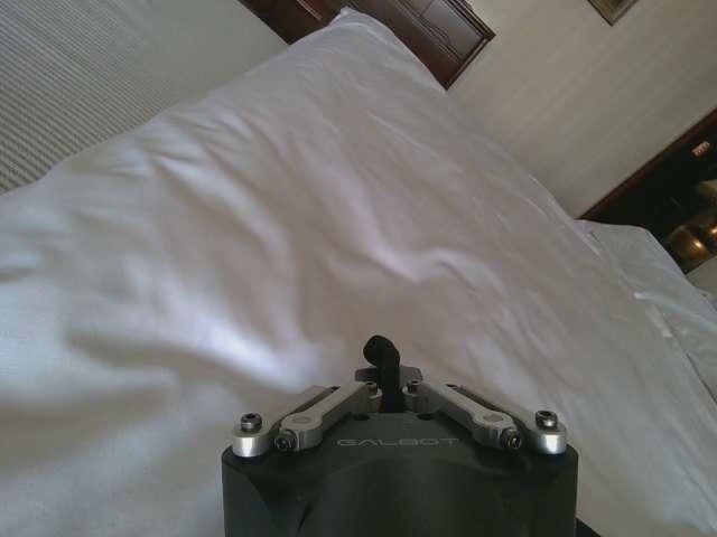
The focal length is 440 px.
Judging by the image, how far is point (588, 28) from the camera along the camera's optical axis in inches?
111.10

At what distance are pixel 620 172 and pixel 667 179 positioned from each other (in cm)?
30.2

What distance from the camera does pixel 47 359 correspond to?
0.500 feet

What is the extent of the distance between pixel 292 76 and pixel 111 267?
0.402 m

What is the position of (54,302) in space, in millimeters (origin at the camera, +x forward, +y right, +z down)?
(166, -117, 10)

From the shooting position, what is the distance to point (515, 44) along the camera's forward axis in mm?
2910

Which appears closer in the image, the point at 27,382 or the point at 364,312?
the point at 27,382

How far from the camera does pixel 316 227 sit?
0.323 meters

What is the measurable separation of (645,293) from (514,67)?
7.600ft

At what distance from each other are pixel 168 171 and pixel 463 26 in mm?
2713

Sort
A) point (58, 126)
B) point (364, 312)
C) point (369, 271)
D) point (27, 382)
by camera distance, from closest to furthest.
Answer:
point (27, 382) → point (364, 312) → point (369, 271) → point (58, 126)

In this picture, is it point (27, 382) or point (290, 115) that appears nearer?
point (27, 382)

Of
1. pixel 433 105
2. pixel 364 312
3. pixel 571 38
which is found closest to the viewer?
pixel 364 312

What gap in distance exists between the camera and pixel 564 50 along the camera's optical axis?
2905 mm

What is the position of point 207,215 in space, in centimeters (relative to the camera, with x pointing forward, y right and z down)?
(24.8, -8.7, -3.4)

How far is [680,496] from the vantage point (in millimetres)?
468

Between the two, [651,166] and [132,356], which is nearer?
[132,356]

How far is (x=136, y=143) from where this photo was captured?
10.89 inches

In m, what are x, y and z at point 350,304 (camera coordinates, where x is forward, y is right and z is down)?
(0.288, -0.008, 0.019)

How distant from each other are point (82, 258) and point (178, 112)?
0.200m

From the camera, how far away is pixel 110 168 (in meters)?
0.242

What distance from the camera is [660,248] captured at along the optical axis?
1.396 m

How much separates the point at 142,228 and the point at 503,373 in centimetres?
28.0
